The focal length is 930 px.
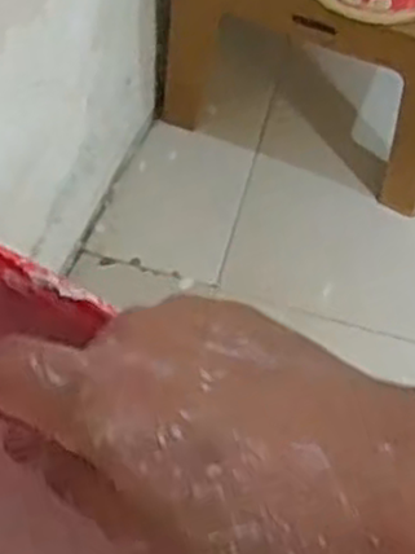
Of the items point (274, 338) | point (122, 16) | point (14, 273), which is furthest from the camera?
point (122, 16)

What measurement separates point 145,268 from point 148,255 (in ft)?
0.079

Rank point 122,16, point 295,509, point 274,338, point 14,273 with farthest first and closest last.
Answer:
point 122,16, point 14,273, point 274,338, point 295,509

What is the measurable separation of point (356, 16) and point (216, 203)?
47.7cm

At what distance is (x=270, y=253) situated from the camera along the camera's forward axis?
5.337 feet

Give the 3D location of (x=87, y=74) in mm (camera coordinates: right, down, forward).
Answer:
(-170, -285, 1280)

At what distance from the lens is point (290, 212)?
1.626 metres

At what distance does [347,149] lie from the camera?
170.4cm

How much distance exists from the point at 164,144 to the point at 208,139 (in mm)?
83

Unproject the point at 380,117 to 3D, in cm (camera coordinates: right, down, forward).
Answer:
(31.3, -28.8, 164.7)

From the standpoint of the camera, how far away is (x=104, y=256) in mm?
1626

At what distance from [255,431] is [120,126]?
4.301 ft

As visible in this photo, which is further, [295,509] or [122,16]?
[122,16]

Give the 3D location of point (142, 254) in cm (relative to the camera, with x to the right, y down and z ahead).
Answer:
(-11.3, -4.1, 162.7)

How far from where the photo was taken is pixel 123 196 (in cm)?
165.9

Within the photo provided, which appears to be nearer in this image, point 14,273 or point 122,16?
point 14,273

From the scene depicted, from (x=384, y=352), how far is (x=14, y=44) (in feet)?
2.782

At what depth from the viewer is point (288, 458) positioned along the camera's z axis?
0.254 meters

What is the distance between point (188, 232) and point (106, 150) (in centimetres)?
21.3

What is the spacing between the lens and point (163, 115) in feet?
5.539

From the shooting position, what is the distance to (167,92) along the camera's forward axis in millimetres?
1662

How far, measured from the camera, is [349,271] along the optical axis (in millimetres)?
1638

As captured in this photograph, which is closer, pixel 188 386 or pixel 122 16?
pixel 188 386
